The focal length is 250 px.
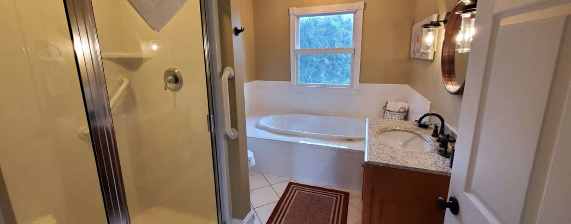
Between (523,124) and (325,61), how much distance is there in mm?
2860

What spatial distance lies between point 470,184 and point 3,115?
198 cm

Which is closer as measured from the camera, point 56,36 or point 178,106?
point 56,36

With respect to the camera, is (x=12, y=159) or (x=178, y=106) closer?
(x=12, y=159)

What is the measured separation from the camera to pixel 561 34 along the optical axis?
490mm

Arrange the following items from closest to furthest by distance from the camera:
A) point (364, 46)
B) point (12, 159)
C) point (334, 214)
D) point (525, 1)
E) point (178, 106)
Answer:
point (525, 1) < point (12, 159) < point (178, 106) < point (334, 214) < point (364, 46)

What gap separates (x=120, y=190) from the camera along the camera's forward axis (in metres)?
1.43

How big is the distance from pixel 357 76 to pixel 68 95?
2.87 meters

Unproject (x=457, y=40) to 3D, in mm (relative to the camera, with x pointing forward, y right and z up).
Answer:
(1632, 1140, 476)

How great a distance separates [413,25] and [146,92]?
280 centimetres

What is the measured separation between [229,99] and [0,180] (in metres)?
1.11

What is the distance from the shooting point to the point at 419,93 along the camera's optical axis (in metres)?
2.54

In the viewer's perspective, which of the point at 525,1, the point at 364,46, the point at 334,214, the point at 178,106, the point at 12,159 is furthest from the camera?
the point at 364,46

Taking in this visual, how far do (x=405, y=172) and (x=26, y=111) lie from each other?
1.94 m

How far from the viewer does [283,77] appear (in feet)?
11.6

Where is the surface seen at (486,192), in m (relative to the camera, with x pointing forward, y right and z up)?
(0.72, 0.59, -0.24)

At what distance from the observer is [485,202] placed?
0.72 meters

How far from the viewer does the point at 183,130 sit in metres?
1.79

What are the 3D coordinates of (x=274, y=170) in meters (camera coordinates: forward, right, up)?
(2.68, -0.12, -0.64)

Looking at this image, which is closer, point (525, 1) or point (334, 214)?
point (525, 1)

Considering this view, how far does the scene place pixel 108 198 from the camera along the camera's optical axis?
1.35 m

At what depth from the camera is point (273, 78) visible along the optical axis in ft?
11.8

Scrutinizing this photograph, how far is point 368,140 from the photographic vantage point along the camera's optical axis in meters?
1.59
